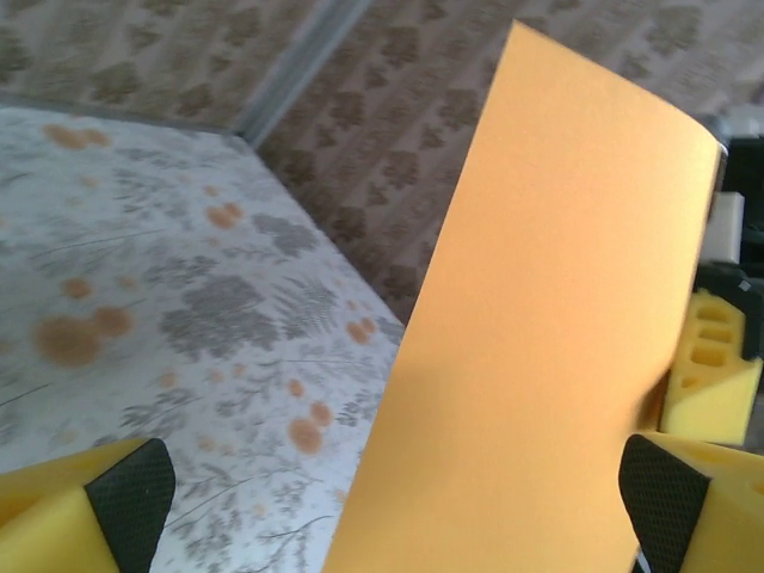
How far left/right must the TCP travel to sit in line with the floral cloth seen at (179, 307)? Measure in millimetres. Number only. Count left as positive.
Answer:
+204
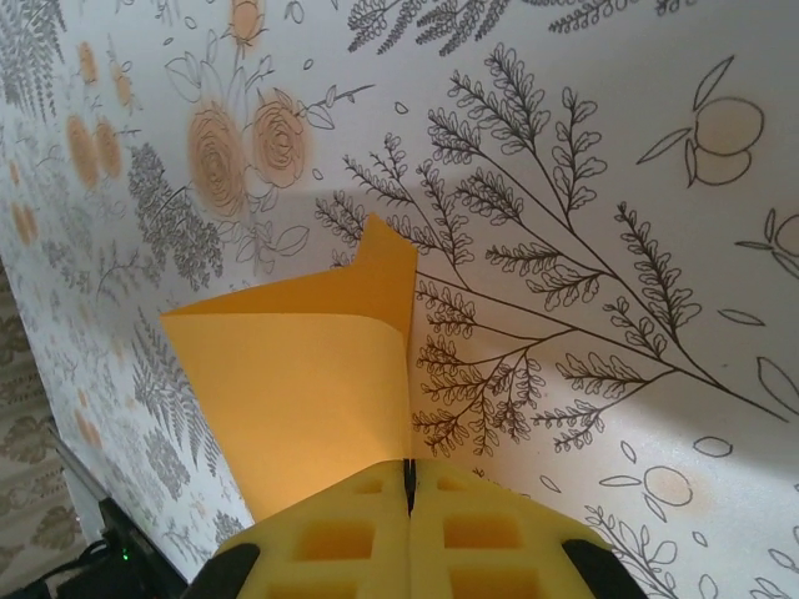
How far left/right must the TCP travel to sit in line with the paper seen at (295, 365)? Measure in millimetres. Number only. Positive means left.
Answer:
+28
